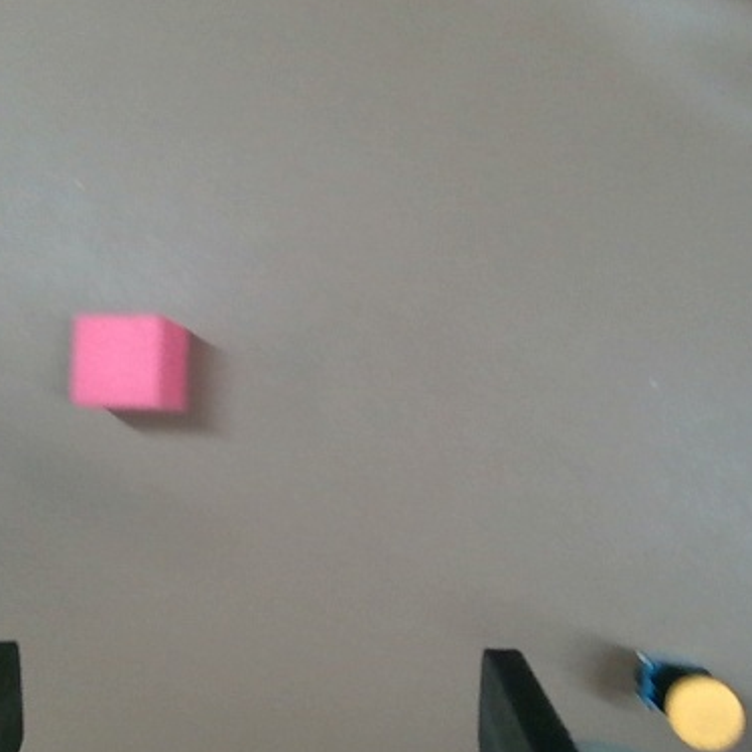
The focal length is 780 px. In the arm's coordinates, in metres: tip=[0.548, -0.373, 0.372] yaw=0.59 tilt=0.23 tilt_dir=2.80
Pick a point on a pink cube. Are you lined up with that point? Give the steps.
Pink cube: at (130, 355)
Going straight down, the gripper lands at: (365, 538)
Gap right in the image ≈ -0.144 m
Gap up in the image ≈ 0.123 m
Image right, in the arm's axes = (cos(yaw), sin(yaw)) = (cos(0.59), sin(0.59)) = (0.831, 0.556)
Image up, in the arm's axes = (-sin(yaw), cos(yaw)) = (-0.556, 0.831)
Move = gap right · image right + gap up · image up = -0.144 · (0.831, 0.556) + 0.123 · (-0.556, 0.831) = (-0.188, 0.022) m
New position = tip + move = (0.548, -0.373) + (-0.188, 0.022) = (0.360, -0.351) m
Length of the move = √((-0.188)² + 0.022²) = 0.189 m
Lined up (within 0.02 m)? 0.189 ≥ 0.02, so no
